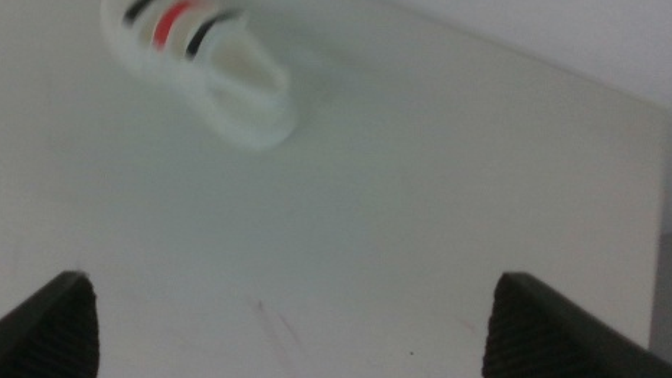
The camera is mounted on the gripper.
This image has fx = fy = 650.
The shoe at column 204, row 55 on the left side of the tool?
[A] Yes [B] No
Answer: A
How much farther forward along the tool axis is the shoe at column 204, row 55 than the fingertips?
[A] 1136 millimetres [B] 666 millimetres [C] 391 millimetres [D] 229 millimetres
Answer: D
